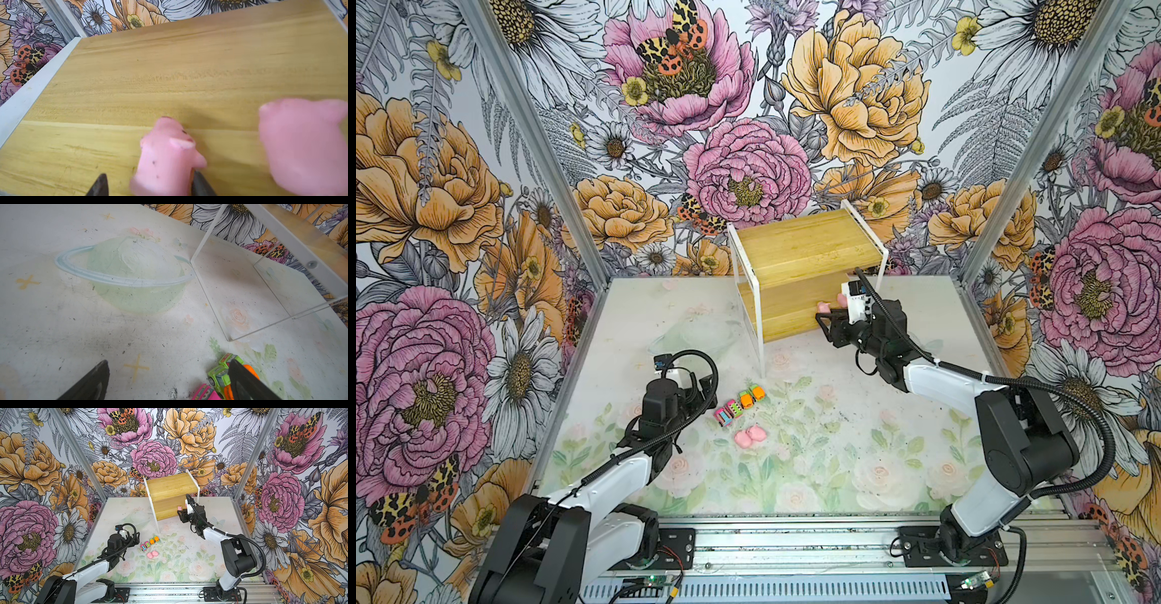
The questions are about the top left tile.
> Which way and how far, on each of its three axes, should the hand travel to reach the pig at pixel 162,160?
Right by 0.3 in, up by 0.7 in, back by 0.0 in
